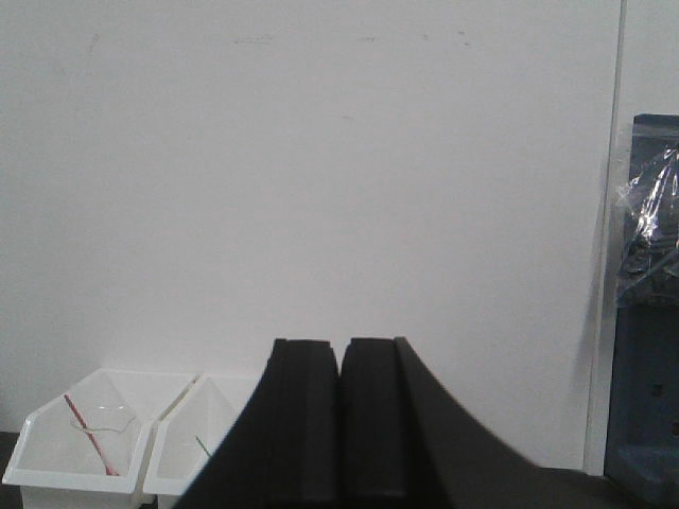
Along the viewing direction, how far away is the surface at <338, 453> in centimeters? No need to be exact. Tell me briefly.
Around 8 cm.
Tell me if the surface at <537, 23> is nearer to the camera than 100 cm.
yes
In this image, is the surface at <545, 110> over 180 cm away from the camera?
no
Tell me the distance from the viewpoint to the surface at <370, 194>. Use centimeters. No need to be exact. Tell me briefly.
81 cm, roughly.
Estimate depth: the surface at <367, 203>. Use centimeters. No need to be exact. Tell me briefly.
Approximately 81 cm.
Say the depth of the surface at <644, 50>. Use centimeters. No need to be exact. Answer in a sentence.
The surface at <644, 50> sits about 80 cm away.
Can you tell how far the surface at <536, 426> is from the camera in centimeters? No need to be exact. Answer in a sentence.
It's roughly 83 cm from the lens.
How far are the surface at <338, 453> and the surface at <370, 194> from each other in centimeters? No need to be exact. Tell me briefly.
Roughly 74 cm in a straight line.
